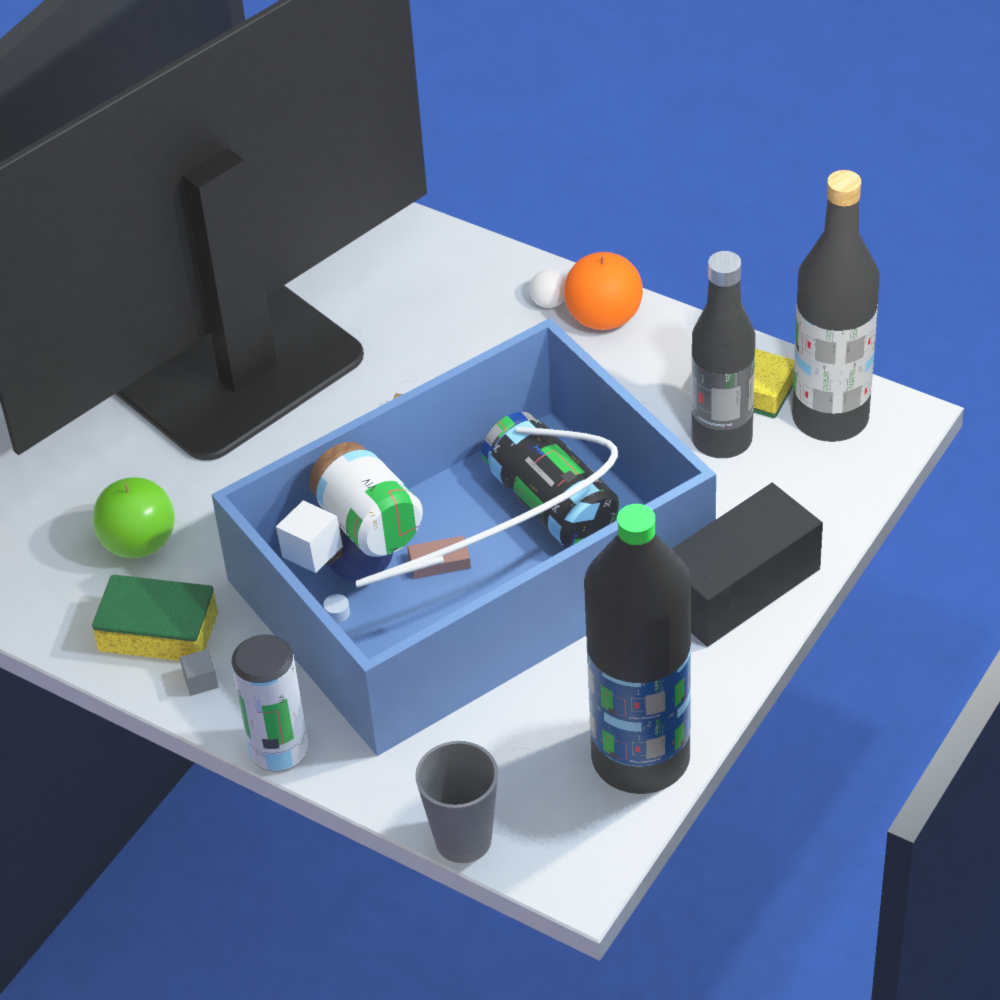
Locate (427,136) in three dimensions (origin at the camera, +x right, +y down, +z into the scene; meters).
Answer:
(-0.114, -0.570, 4.180)

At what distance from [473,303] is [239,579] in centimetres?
44.7

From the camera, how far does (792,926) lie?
316.1 cm

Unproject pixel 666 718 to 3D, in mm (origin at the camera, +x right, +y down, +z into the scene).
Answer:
(141, 185, 2259)

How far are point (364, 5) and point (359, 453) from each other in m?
0.443

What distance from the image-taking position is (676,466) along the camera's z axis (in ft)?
8.069

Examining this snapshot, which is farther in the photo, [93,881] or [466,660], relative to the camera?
[93,881]

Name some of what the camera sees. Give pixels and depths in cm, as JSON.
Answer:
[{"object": "bottle", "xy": [723, 365], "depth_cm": 250.1}]

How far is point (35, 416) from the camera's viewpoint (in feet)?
8.294

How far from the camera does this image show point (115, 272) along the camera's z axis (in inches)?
98.40

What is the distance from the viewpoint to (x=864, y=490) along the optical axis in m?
2.557

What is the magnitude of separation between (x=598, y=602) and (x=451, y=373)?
42.8cm

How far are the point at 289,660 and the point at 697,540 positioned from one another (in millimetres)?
405

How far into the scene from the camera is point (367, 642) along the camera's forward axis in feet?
8.060

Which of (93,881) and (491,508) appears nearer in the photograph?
(491,508)

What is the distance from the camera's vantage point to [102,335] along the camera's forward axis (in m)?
2.533

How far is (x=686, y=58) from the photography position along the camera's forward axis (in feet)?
14.039

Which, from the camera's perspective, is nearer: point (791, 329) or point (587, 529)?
point (587, 529)
